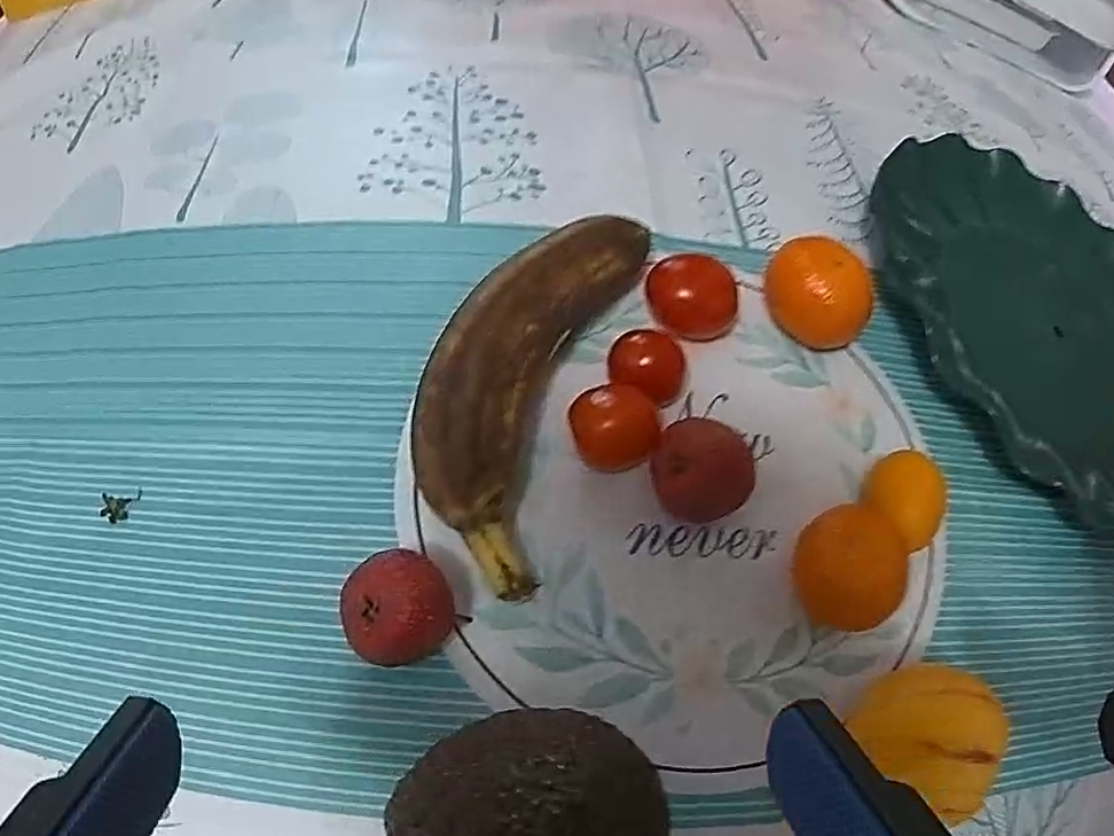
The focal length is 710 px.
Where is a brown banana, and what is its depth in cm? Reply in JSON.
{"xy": [505, 373], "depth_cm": 21.5}
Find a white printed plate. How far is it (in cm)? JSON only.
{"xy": [712, 659], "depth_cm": 20.8}
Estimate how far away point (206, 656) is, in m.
0.211
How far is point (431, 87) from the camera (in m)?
0.322
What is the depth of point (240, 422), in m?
0.244
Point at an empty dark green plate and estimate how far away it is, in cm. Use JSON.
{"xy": [1044, 338], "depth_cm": 24.9}
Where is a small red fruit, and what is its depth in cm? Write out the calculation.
Position in the image: (397, 608)
Edge pixels: (345, 636), (446, 581)
Size in the image = √((446 - 345)² + (636 - 581)²) = 115 px
Physical size ≈ 3.2 cm
Depth = focal length × physical size / size in the image = 710 × 3.2 / 115 = 19.8 cm
